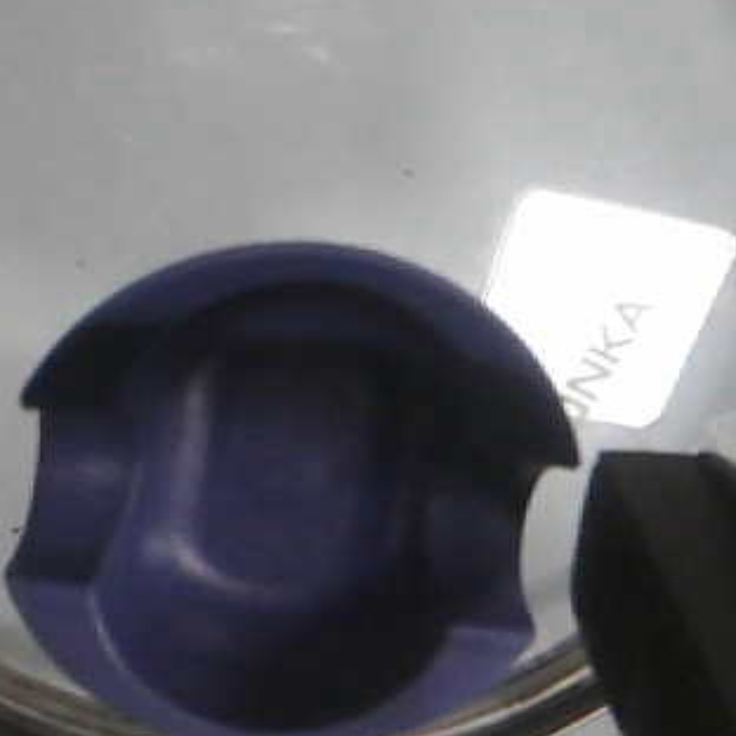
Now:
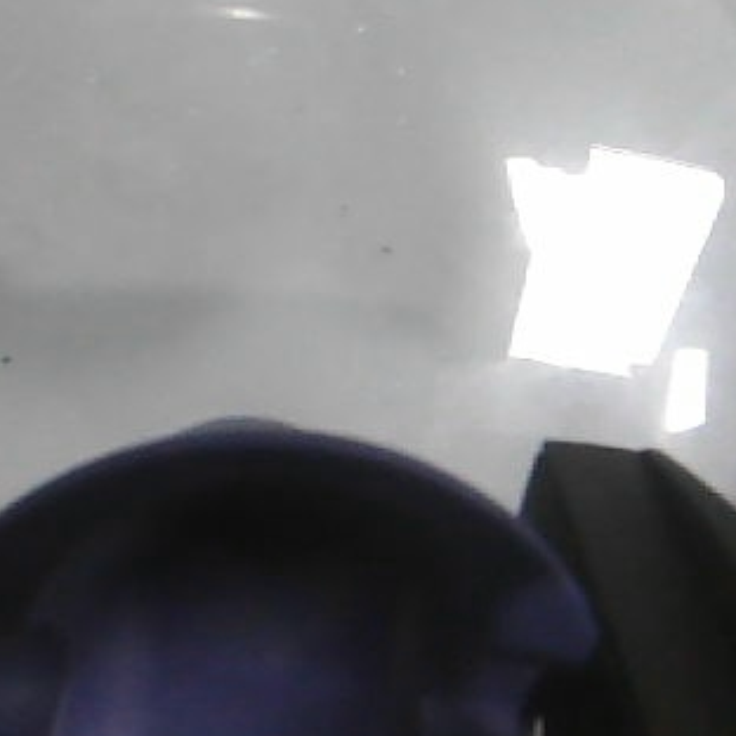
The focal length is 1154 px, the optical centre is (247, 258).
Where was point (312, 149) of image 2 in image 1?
[341, 99]
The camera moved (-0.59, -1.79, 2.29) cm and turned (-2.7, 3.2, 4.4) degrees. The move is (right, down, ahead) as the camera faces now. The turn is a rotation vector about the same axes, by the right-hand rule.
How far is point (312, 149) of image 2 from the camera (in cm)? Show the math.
In image 1: (341, 99)
Lens distortion: small
Corrected for the turn = (341, 99) rotated by (2.7, -3.2, -4.4) degrees = (262, 39)
Shift in y = 39 - 149 = -110 px
Pixels from centre = 39 - 258 = -219 px
Depth = (focal length × move down - pixels from centre × move ahead) / shift = (1154 × (-1.79) - (-219) × 2.29) / (-110) = (-2065.66 - (-501.51)) / (-110) = -1564.15 / (-110) = 14.2 cm
